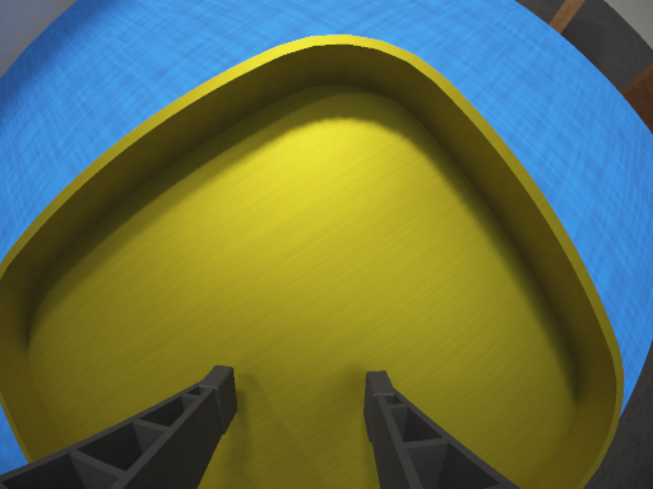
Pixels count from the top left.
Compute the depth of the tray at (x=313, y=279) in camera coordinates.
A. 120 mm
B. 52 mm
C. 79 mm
A.
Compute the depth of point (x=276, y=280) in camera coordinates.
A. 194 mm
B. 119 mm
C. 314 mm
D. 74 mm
B.
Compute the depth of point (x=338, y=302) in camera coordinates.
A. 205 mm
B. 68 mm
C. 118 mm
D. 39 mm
C.
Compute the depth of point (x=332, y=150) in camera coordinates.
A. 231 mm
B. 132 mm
B.
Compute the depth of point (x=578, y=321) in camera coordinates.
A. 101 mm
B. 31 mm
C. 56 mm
A.
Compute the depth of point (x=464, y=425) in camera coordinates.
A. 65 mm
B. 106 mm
B.
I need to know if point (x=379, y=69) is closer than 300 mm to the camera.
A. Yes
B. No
A.
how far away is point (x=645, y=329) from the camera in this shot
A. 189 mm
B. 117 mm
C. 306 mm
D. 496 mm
B.
